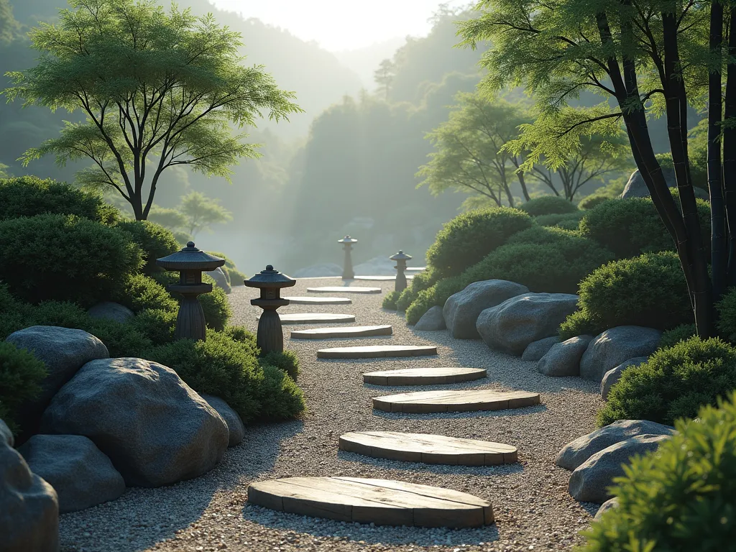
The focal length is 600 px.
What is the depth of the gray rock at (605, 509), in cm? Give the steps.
Edge pixels: (594, 518), (618, 499)
Physical span: about 20.1 cm
Span in the image = sqrt((618 - 594)^2 + (518 - 499)^2) = 31 px
Distance = focal length * physical span / span in the image = 600 * 20.1 / 31 = 389.0 cm
